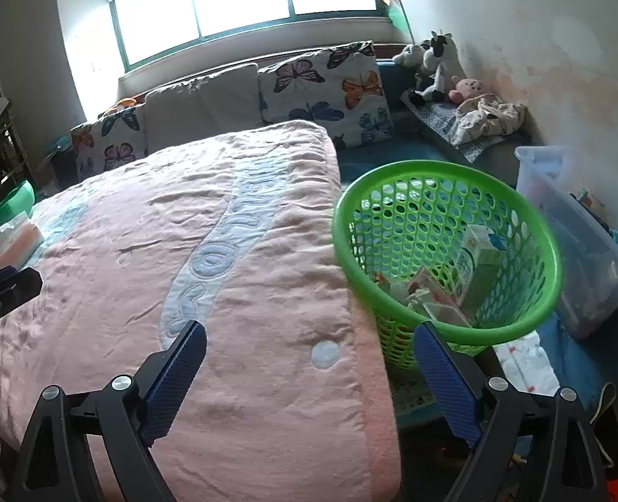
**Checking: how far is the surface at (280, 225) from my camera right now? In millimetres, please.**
316 mm

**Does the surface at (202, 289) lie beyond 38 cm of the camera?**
nope

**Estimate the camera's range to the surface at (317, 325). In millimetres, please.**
216 mm

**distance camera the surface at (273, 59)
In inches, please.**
51.6 in

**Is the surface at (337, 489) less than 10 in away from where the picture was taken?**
yep

